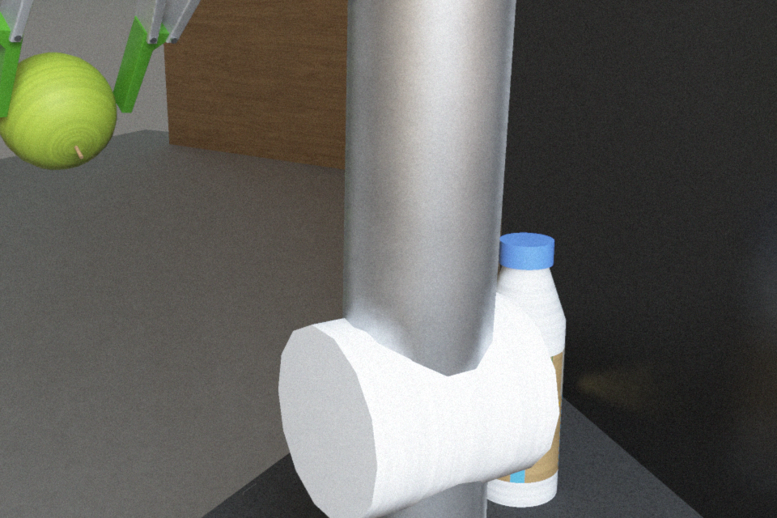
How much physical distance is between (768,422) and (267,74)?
540.5 cm

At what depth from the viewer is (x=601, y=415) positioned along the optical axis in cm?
67.5

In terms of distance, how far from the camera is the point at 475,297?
319 millimetres

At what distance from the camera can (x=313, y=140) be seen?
18.495 feet

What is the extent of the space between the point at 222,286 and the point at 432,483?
3.273 metres

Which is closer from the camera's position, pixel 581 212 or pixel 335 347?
pixel 335 347

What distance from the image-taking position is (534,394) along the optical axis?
1.106 feet

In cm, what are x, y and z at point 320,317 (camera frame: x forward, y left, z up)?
(323.1, 21.4, -18.6)

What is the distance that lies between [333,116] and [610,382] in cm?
495.4

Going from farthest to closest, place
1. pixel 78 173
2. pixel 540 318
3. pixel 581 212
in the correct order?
pixel 78 173
pixel 581 212
pixel 540 318

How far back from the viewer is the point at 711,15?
20.71 inches

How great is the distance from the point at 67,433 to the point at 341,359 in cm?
227.6

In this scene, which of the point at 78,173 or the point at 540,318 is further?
the point at 78,173

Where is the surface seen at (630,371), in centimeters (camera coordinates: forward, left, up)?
(63.5, -15.0, -7.0)

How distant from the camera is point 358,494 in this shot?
0.319 m

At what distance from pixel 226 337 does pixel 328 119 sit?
268.6 centimetres

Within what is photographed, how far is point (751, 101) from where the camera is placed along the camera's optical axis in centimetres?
50.1

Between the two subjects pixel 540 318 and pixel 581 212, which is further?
pixel 581 212

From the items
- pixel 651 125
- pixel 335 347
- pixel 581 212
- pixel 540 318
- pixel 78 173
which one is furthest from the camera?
pixel 78 173

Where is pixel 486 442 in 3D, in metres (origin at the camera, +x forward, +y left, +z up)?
(0.329, -0.031, -0.059)

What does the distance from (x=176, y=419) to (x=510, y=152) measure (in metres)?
1.890

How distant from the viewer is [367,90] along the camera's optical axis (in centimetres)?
30.1

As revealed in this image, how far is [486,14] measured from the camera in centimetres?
29.0
